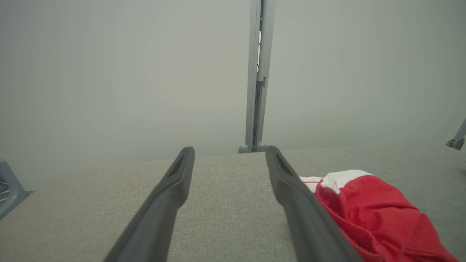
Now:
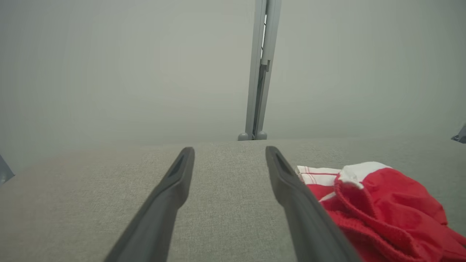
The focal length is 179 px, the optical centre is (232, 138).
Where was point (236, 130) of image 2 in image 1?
[236, 142]
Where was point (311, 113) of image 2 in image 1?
[308, 123]
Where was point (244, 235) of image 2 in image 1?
[243, 240]
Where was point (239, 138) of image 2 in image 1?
[239, 150]
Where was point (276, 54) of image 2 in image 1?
[271, 70]
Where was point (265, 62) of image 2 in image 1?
[261, 79]
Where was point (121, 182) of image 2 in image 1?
[133, 196]
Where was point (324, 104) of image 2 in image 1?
[319, 114]
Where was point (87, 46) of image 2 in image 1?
[97, 70]
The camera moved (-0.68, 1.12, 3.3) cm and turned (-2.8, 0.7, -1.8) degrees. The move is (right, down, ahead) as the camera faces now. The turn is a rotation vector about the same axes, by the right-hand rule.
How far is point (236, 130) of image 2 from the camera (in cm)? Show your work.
In image 1: (236, 142)
Lens distortion: small
Corrected for the turn = (236, 142) rotated by (2.8, -0.7, 1.8) degrees = (234, 133)
Shift in y = 133 - 130 = 3 px, too small to triangulate
Depth by eye ≈ 69.4 cm
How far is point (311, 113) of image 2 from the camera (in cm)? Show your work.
In image 1: (308, 123)
Lens distortion: small
Corrected for the turn = (308, 123) rotated by (2.8, -0.7, 1.8) degrees = (306, 117)
Shift in x = 306 - 311 = -5 px, too small to triangulate
Depth by eye ≈ 69.6 cm
